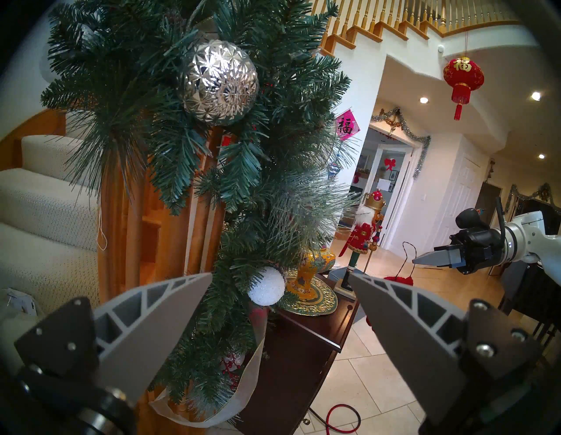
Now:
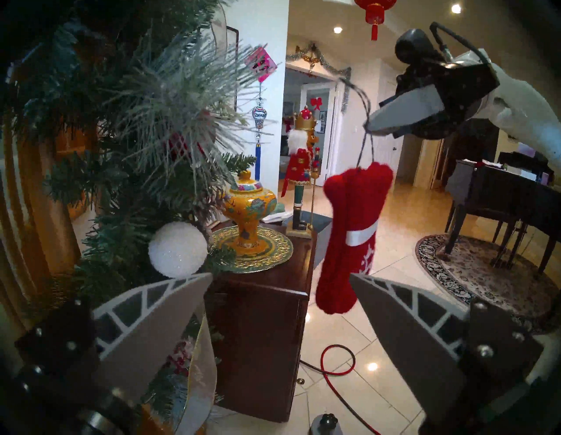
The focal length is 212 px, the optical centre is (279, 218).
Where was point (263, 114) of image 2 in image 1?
[337, 169]
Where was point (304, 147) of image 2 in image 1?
[369, 222]
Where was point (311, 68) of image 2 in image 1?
[391, 132]
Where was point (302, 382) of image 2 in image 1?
[307, 422]
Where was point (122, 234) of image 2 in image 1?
[245, 271]
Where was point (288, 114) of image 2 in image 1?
[360, 166]
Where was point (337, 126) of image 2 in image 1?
[406, 189]
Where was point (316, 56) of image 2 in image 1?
[398, 121]
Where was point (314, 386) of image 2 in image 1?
[314, 433]
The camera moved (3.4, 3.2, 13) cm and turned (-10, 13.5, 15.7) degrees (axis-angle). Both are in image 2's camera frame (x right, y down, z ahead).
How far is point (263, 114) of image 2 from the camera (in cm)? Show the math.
Same point in image 1: (337, 169)
Lens distortion: small
Without the rotation = (337, 169) rotated by (10, -13.5, -15.7) degrees = (267, 123)
Shift in y = 123 - 114 = 9 px, too small to triangulate
Estimated depth ≈ 175.1 cm
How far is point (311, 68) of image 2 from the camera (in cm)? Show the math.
Same point in image 1: (391, 132)
Lens distortion: too large to triangulate
Estimated depth ≈ 306.8 cm
